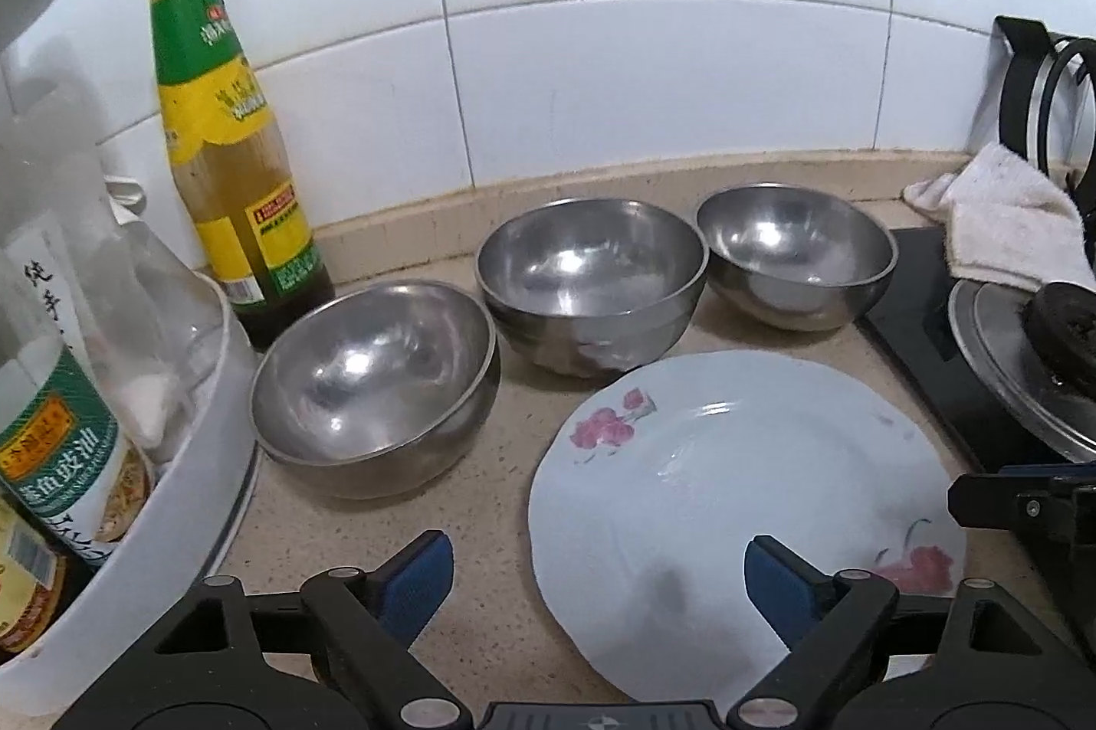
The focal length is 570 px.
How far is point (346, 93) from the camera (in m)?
0.291
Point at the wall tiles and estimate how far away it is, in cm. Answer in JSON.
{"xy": [642, 86], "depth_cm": 33.8}
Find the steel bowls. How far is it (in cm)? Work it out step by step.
Position in the image: (588, 277)
Opposite edges: (475, 269), (697, 302)
Span in pixels = √((697 - 475)² + (302 - 269)²) = 224 px
True span ≈ 10.5 cm
Depth = focal length × true span / span in pixels = 570 × 10.5 / 224 = 26.7 cm
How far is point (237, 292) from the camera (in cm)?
28.0
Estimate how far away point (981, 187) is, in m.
0.367
